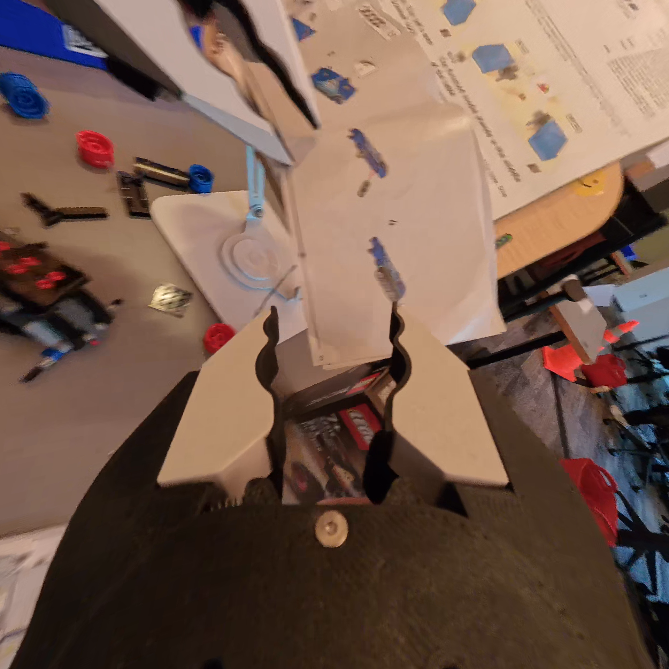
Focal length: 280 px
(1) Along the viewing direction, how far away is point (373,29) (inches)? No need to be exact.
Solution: Depth: 8 inches.
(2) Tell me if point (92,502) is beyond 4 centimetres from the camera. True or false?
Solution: True.
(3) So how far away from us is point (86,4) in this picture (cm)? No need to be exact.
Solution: It's about 11 centimetres away.
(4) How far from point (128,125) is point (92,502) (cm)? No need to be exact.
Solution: They're about 48 centimetres apart.
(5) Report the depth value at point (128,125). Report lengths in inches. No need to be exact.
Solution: That's 14 inches.
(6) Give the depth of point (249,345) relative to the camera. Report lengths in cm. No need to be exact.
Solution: Its depth is about 10 centimetres.
